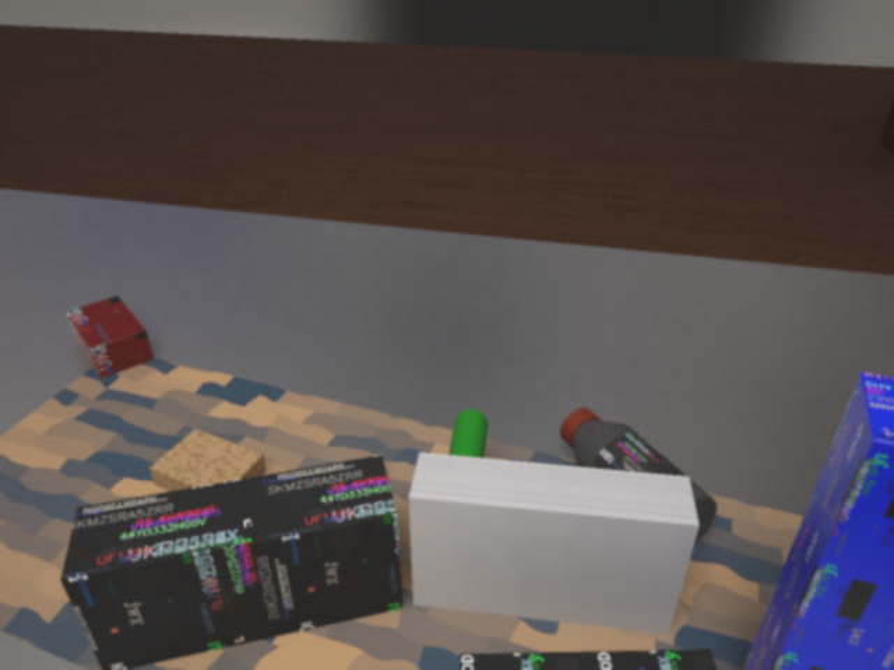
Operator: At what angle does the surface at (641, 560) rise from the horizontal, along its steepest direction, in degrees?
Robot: 90
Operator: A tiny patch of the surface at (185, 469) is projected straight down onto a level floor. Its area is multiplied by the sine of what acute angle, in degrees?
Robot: 90
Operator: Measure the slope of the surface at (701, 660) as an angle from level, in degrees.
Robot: 0
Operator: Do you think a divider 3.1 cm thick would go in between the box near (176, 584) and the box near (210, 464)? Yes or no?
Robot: Yes.
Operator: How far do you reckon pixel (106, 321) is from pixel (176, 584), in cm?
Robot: 34.5
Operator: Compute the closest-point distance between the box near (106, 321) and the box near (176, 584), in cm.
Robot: 24.5
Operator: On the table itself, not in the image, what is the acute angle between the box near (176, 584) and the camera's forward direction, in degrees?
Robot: 76
